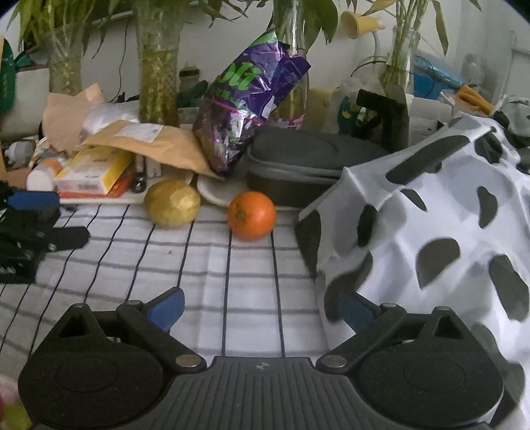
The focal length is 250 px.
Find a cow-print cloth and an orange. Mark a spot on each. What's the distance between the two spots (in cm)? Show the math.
Cow-print cloth: pixel (431, 232), depth ~ 17.2 cm
Orange: pixel (252, 215), depth ~ 24.1 cm
Gap in the image plane ~ 15.1 cm
Depth gap = 24.1 - 17.2 = 6.9 cm
Total distance = sqrt(gap in the image plane**2 + depth gap**2) = sqrt(15.1**2 + 6.9**2) = 16.6 cm
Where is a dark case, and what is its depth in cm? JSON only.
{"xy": [298, 165], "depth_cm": 25.6}
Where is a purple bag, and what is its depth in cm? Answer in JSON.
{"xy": [248, 109], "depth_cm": 30.2}
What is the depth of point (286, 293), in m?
0.221
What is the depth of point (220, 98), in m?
0.293
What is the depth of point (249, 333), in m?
0.188
